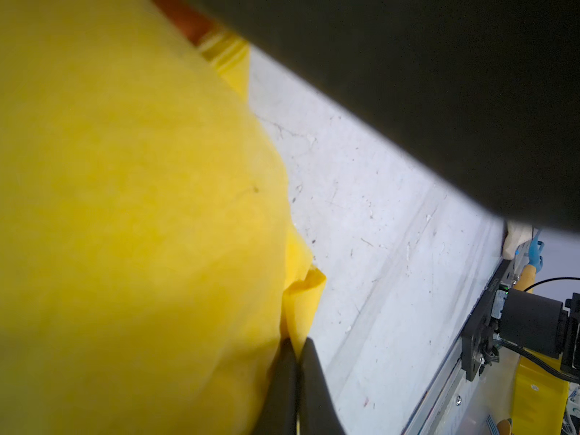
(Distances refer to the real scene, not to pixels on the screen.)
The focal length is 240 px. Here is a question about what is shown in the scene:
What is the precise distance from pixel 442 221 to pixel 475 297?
0.495 ft

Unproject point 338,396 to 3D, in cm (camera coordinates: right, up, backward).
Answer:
(2.5, -8.6, -12.7)

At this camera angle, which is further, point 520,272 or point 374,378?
point 520,272

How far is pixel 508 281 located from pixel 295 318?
1.393 ft

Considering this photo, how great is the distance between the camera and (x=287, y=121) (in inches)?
3.42

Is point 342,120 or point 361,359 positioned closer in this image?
point 342,120

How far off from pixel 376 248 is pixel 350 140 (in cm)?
5.7

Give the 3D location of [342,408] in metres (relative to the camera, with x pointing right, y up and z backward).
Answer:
(0.028, -0.095, -0.130)

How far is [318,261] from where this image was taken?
0.345 feet

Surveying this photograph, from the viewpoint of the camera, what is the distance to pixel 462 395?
281 millimetres

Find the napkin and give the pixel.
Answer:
(108, 189)

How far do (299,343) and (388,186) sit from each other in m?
0.088

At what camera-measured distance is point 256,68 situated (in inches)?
3.05

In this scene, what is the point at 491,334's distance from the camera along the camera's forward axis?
0.286 m

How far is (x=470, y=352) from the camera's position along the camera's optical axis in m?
0.265

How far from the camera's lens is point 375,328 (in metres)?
0.142

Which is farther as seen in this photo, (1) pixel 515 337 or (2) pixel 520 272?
(2) pixel 520 272

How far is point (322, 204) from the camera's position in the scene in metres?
0.103
